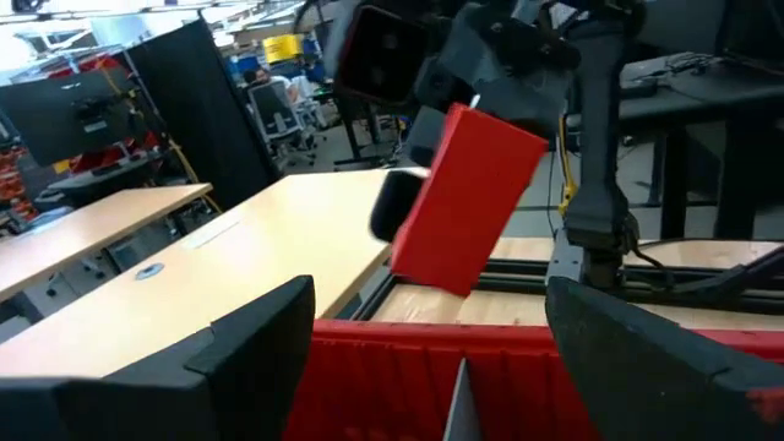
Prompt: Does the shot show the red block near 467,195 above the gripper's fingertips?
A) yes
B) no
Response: A

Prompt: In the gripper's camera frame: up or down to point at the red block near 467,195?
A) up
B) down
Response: A

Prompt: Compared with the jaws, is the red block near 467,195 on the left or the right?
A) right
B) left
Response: A

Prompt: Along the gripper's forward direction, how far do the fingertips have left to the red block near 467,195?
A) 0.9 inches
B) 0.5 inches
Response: A

